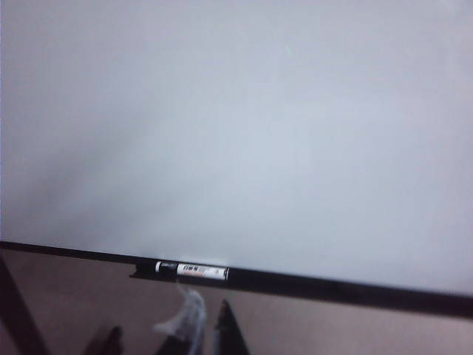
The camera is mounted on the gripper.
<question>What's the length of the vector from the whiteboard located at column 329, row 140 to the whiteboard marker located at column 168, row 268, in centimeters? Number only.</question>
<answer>29</answer>
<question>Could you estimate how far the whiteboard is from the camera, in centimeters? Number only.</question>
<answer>38</answer>
